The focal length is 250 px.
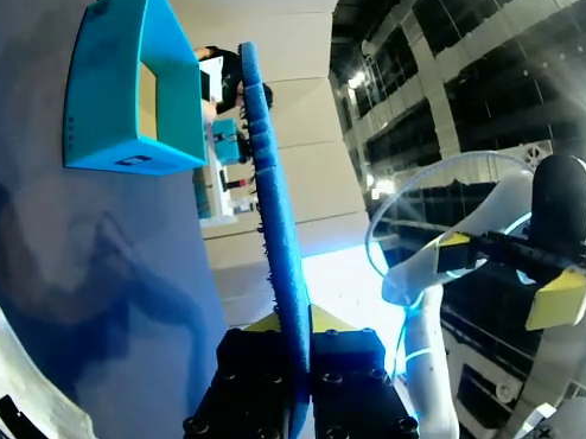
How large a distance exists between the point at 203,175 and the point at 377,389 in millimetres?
2010

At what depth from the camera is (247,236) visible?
2192mm

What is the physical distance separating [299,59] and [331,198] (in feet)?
5.02

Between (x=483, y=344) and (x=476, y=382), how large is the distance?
122.9 cm

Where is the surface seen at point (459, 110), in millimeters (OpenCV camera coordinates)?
(2786, -1802, 3239)

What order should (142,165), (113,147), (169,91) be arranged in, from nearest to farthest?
(113,147) → (142,165) → (169,91)

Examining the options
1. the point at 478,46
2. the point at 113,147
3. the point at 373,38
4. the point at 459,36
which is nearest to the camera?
the point at 113,147

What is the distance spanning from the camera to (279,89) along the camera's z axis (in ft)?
8.11

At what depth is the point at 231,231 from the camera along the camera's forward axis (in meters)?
2.19

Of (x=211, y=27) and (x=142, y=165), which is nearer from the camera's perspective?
(x=142, y=165)

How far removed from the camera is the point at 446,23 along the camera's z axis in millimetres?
2594

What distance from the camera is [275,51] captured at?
2.13m

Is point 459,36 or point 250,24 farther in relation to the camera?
point 459,36

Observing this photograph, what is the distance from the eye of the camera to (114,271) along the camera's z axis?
34.0 centimetres

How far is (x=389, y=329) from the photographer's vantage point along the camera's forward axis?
1542 mm

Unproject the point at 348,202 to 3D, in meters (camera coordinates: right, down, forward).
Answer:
(0.521, -0.161, 2.335)

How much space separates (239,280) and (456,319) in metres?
4.71

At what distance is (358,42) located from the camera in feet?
15.64

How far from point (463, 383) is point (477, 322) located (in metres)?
1.97

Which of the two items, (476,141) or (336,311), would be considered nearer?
(336,311)

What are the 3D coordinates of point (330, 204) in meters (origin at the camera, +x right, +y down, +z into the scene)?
(0.346, -0.137, 2.307)

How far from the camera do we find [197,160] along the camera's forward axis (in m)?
0.52

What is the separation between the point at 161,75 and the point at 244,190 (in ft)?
5.25
